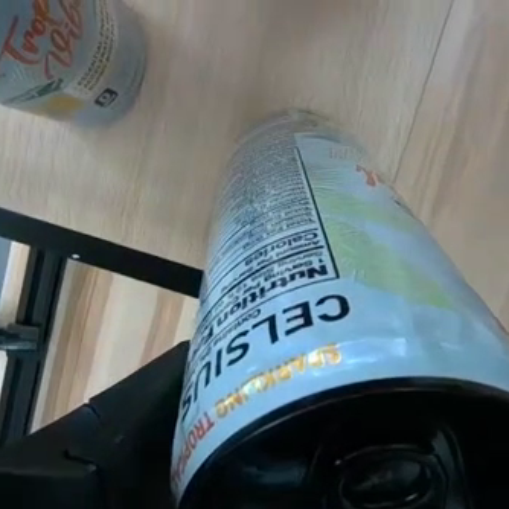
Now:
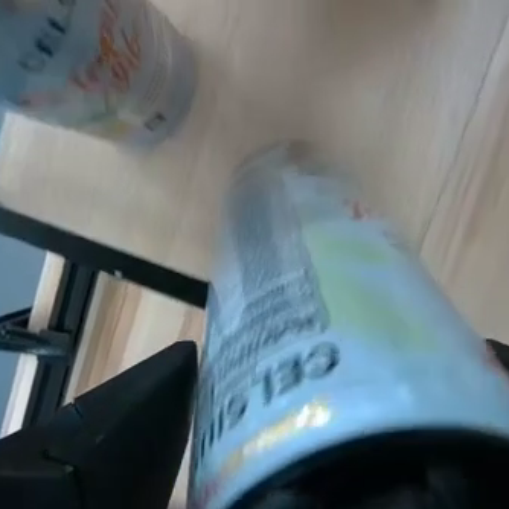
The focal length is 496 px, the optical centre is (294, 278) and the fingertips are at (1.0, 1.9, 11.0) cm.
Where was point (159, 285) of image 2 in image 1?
[129, 271]
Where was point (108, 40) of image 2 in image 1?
[43, 5]
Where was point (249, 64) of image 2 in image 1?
[201, 35]
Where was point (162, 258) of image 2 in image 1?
[125, 240]
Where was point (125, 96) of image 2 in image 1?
[69, 68]
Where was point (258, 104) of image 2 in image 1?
[213, 77]
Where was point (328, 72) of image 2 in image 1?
[282, 41]
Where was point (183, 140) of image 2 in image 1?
[136, 117]
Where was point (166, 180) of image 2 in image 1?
[122, 159]
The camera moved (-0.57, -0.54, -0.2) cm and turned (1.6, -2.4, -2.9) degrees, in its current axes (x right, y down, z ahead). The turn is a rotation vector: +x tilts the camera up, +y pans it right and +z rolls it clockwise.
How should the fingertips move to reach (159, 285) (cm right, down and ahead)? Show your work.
In image 1: (129, 271)
Lens distortion: small
With the camera's turn undone = (129, 271) rotated by (-1.6, 2.4, 2.9) degrees = (152, 277)
Parallax in y = 277 - 285 = -8 px, too small to triangulate
Depth by eye ≈ 19.0 cm
Right of the camera = (x - centre x) * depth / focal length = (159 - 294) * 19.0 / 496 = -5.2 cm
Down from the camera = (y - centre y) * depth / focal length = (285 - 278) * 19.0 / 496 = 0.3 cm
From the fingertips = (right, down, depth) - fingertips = (-5.2, 0.3, 19.0) - (1.0, 1.9, 11.0) = (-6.2, -1.6, 8.0) cm
Between the fingers? no
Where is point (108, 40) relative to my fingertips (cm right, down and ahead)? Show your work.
In image 1: (43, 5)
Lens distortion: small
With the camera's turn undone = (43, 5) rotated by (-1.6, 2.4, 2.9) degrees = (85, 16)
Parallax in y = 16 - 40 = -24 px
Pixels from centre = 16 - 278 = -262 px
Depth = (focal length * move down - pixels from centre * move ahead) / parallax = (496 * (-0.54) - (-262) * (-0.2)) / (-24) = (-267.84 - 52.4) / (-24) = -320.24 / (-24) = 13.3 cm
Right of the camera = (x - centre x) * depth / focal length = (108 - 294) * 13.3 / 496 = -5.0 cm
Down from the camera = (y - centre y) * depth / focal length = (40 - 278) * 13.3 / 496 = -6.4 cm
From the fingertips = (right, down, depth) - fingertips = (-5.0, -6.4, 13.3) - (1.0, 1.9, 11.0) = (-6.0, -8.3, 2.3) cm
Between the fingers? no
